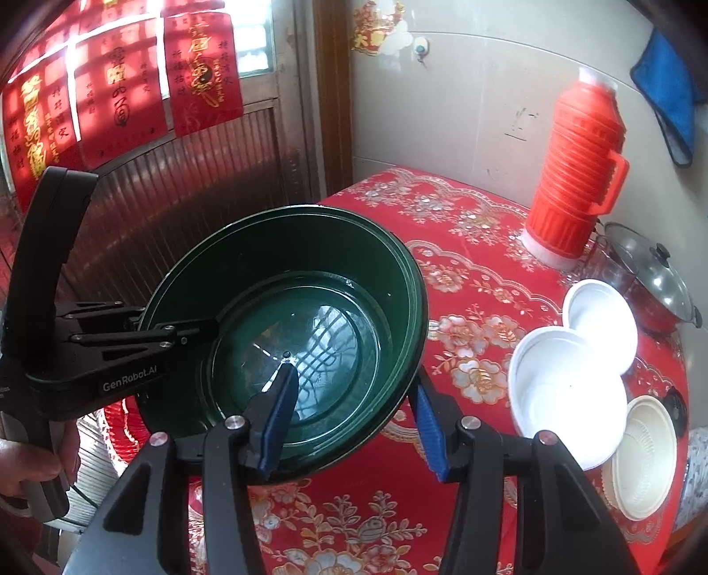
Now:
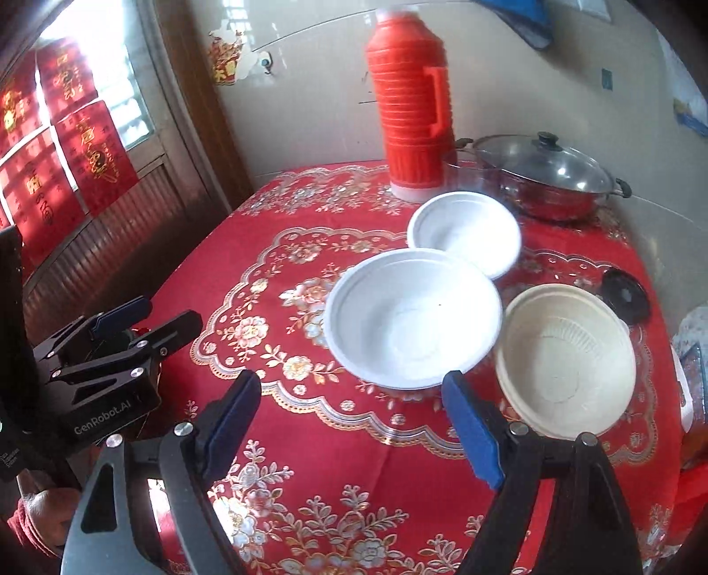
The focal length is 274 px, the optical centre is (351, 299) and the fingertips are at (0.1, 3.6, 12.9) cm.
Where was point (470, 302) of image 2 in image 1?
[599, 395]
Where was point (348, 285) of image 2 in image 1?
[524, 349]
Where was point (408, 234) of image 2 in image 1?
[564, 310]
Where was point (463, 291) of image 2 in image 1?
[601, 384]
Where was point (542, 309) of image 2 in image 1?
[636, 413]
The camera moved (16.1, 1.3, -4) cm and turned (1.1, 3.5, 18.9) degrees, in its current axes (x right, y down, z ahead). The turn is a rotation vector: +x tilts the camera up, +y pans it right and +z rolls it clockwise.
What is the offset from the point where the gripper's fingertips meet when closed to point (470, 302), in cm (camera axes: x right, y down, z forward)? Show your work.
In image 1: (599, 395)
Lens distortion: too large to triangulate
Depth ≈ 24.2 cm
Right of the camera ≈ 11.3 cm
Down from the camera ≈ 0.3 cm
From the fingertips = (right, down, depth) - fingertips = (11.3, 0.3, 24.2) - (0.1, 3.6, 12.9) = (11.2, -3.3, 11.3) cm
Would the fingertips close on that exact spot? no
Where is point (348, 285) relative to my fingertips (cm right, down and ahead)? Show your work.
In image 1: (524, 349)
Lens distortion: too large to triangulate
Depth ≈ 26.7 cm
Right of the camera = (x - centre x) * depth / focal length = (348 - 351) * 26.7 / 274 = -0.3 cm
Down from the camera = (y - centre y) * depth / focal length = (285 - 299) * 26.7 / 274 = -1.4 cm
From the fingertips = (right, down, depth) - fingertips = (-0.3, -1.4, 26.7) - (0.1, 3.6, 12.9) = (-0.4, -5.0, 13.8) cm
Would the fingertips close on that exact spot? no
